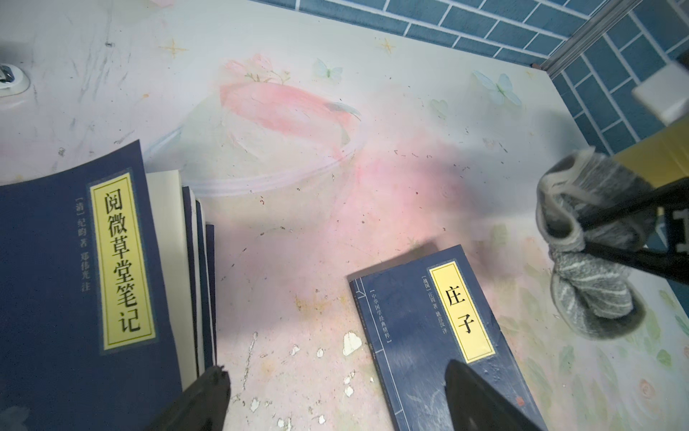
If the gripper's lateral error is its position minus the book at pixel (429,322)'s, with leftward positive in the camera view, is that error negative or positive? positive
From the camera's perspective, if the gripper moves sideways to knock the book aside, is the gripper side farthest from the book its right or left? left
